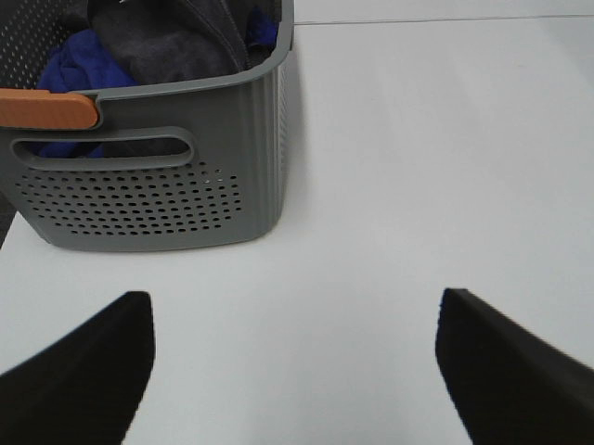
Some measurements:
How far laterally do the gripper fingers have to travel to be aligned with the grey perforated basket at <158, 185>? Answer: 102 mm left
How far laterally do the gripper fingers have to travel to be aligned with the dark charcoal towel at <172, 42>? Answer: 115 mm left
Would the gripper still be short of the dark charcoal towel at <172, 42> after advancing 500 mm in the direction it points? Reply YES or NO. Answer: NO
